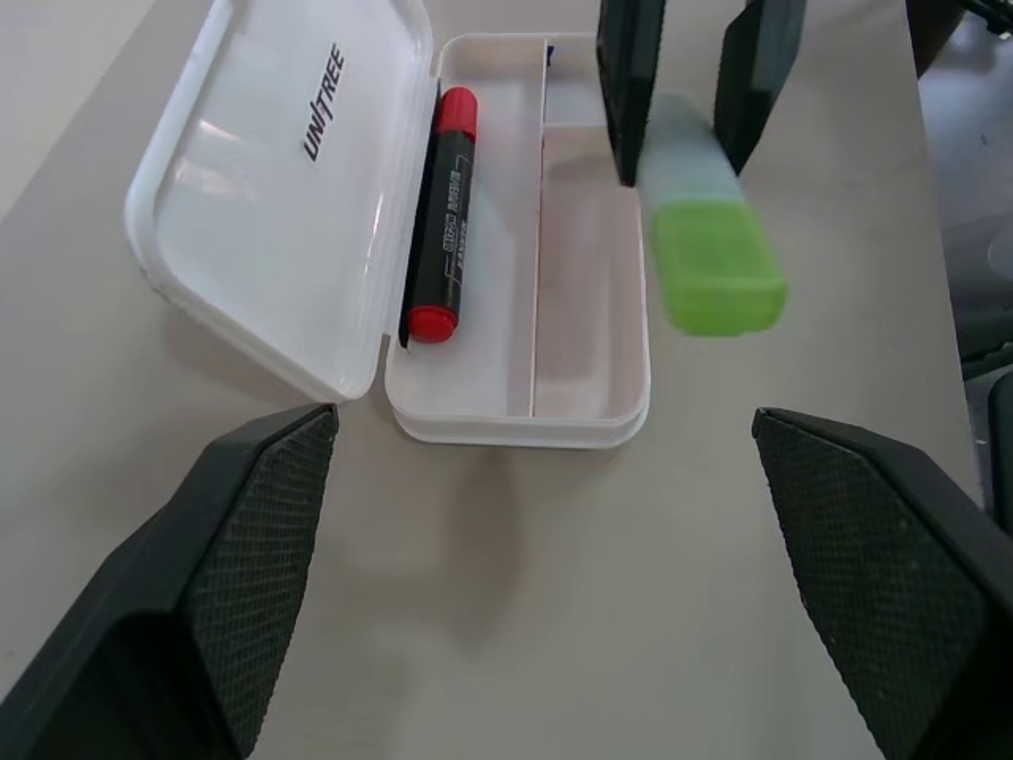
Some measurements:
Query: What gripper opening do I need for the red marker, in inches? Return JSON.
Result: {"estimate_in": 0.6}
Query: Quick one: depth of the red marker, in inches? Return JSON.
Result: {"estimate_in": 9.3}
